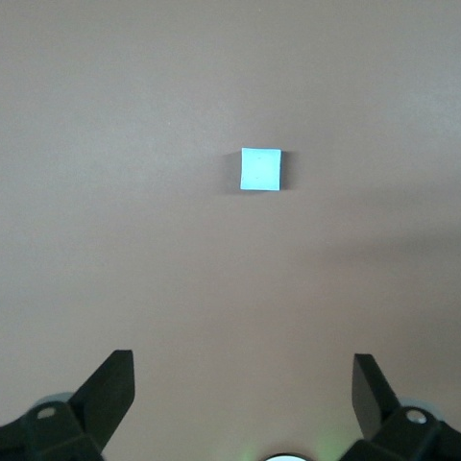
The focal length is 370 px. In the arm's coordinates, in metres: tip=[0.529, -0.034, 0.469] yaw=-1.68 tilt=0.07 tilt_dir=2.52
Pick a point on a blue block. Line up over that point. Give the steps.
Blue block: pixel (260, 172)
Going straight down, the gripper lands at: (270, 230)
Gap right in the picture ≈ -0.012 m
Gap up in the picture ≈ 0.097 m
Picture right, in the arm's axes = (cos(yaw), sin(yaw)) = (cos(-1.68), sin(-1.68)) = (-0.109, -0.994)
Picture up, in the arm's axes = (-sin(yaw), cos(yaw)) = (0.994, -0.109)
Move = gap right × picture right + gap up × picture up = -0.012 × (-0.109, -0.994) + 0.097 × (0.994, -0.109) = (0.098, 0.001) m
Goal = tip + move = (0.529, -0.034) + (0.098, 0.001) = (0.627, -0.033) m
Length of the move = √(0.098² + 0.001²) = 0.098 m
Lined up before moving (within 0.02 m)? 0.098 ≥ 0.02, so no
